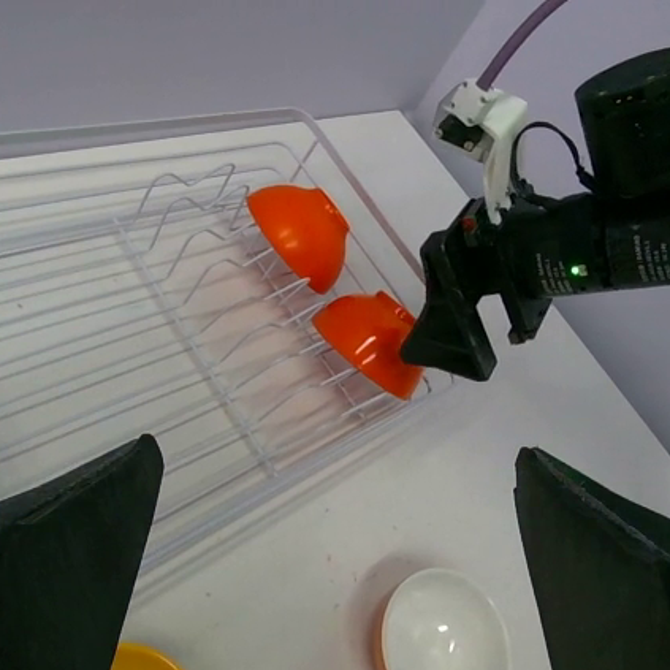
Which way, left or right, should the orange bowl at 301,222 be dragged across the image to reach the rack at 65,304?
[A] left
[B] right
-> A
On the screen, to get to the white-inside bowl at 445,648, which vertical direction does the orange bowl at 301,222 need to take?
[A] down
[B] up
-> A
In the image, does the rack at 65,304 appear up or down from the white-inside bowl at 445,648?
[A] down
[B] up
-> B
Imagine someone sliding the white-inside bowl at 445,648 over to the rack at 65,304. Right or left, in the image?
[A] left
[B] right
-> A
